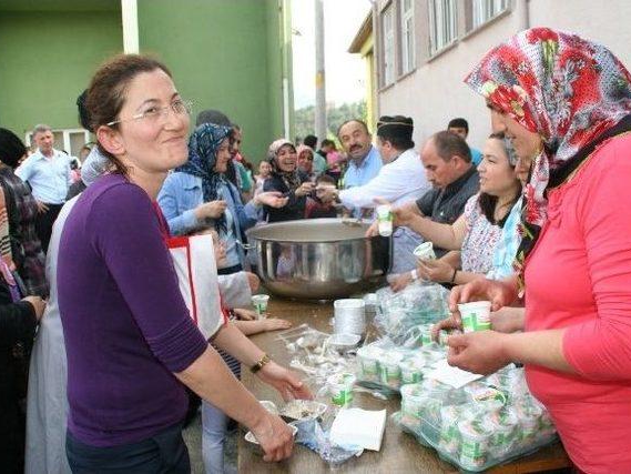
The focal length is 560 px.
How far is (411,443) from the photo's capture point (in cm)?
134

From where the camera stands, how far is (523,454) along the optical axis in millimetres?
1255

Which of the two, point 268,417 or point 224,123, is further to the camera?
point 224,123

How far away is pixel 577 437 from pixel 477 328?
1.02 ft

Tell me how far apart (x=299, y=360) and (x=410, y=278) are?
748 mm

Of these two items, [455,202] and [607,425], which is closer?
[607,425]

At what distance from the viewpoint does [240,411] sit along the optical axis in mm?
1239

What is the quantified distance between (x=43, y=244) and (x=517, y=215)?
5866 millimetres

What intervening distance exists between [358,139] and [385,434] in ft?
13.4

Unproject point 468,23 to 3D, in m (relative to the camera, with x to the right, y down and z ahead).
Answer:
(1.53, -2.13, 5.57)

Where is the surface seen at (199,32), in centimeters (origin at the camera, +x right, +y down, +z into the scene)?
(-225, -394, 1086)

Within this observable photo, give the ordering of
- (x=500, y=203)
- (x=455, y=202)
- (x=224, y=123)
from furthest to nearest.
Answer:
(x=224, y=123) > (x=455, y=202) > (x=500, y=203)

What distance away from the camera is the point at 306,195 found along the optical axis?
5053mm

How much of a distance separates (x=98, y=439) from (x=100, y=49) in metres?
13.0

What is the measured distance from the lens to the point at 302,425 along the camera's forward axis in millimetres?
1363

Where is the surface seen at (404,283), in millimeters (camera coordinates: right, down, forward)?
(383, 201, 2409)

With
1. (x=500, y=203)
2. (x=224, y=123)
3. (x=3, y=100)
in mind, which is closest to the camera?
(x=500, y=203)

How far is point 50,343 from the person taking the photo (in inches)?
80.2

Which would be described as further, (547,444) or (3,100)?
(3,100)

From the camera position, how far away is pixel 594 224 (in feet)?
3.21

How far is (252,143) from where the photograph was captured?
11.6 meters

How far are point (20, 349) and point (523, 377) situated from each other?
1.88 meters

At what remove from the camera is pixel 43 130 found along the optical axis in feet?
23.3
